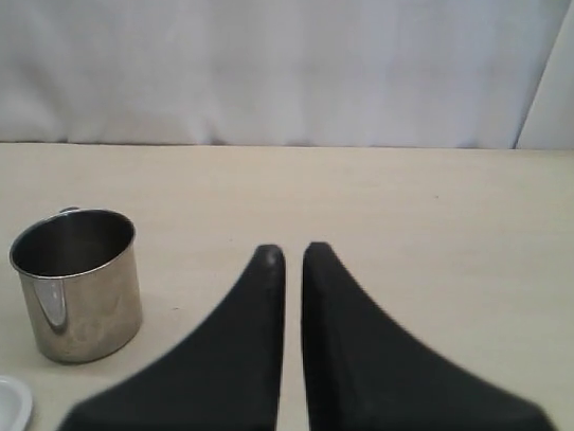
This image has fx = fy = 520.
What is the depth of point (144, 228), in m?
0.54
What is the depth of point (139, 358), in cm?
38.5
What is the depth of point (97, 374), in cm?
37.1
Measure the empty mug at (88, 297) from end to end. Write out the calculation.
Real size ≈ 11.3 cm
Endpoints: (61, 211), (107, 354)
Size in pixels = √((107 − 61)² + (354 − 211)²) = 150 px
